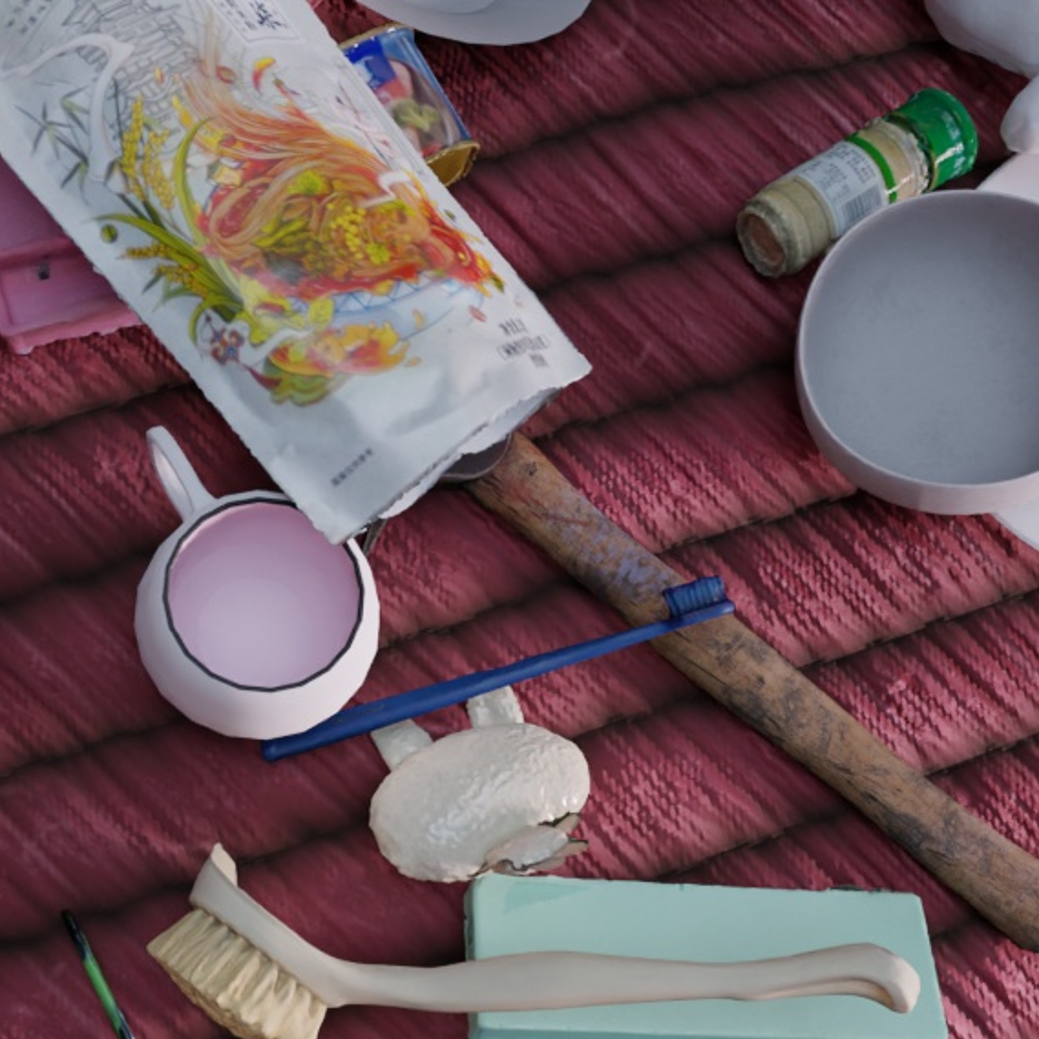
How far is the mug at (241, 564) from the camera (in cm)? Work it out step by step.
Endpoints: (149, 430), (311, 728)
Physical size ≈ 12.7 cm
Size in the image = √((311 − 149)² + (728 − 430)²) = 339 px
Focal length ≈ 1680 px
Distance = focal length × physical size ÷ size in the image = 1680 × 12.7 ÷ 339 = 62.9 cm
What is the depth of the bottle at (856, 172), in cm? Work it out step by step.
Endpoints: (741, 248), (970, 116)
Physical size ≈ 11.5 cm
Size in the image = √((970 − 741)² + (248 − 116)²) = 264 px
Distance = focal length × physical size ÷ size in the image = 1680 × 11.5 ÷ 264 = 73.2 cm
